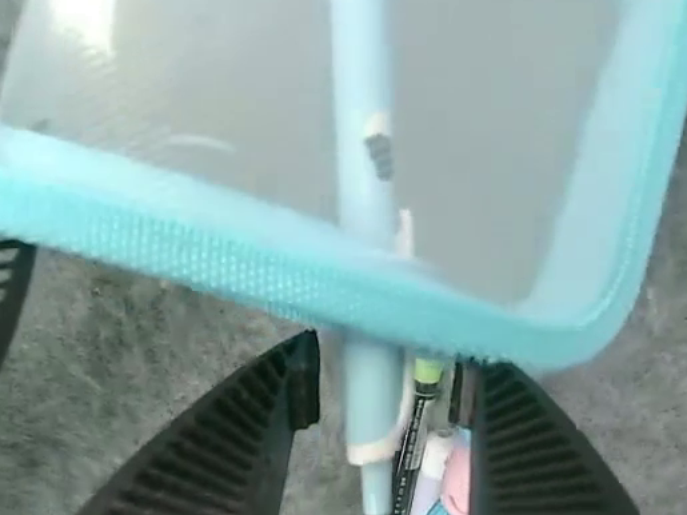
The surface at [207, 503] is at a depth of 9 centimetres.
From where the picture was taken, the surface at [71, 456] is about 23 centimetres away.
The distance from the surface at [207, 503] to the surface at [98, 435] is 16 centimetres.
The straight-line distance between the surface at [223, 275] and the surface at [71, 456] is 15 centimetres.
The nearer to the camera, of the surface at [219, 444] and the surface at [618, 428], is the surface at [219, 444].
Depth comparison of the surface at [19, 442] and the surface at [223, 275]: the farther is the surface at [19, 442].
